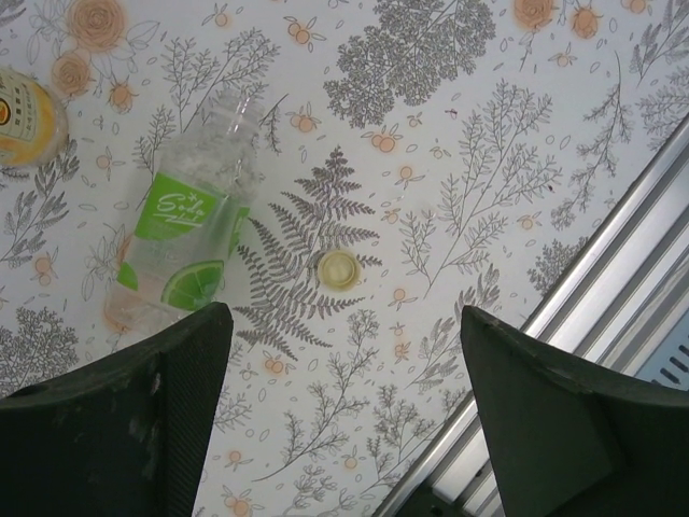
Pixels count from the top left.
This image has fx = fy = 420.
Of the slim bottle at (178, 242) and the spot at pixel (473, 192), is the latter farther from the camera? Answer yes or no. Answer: Yes.
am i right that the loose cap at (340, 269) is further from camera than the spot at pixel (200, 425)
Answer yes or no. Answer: Yes.
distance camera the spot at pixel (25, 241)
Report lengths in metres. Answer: 0.31 metres.
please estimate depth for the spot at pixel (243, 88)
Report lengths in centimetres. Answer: 30 centimetres.
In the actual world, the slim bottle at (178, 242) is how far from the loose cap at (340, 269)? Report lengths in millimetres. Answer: 116 millimetres.
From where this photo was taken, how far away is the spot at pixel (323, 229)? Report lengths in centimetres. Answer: 31 centimetres.
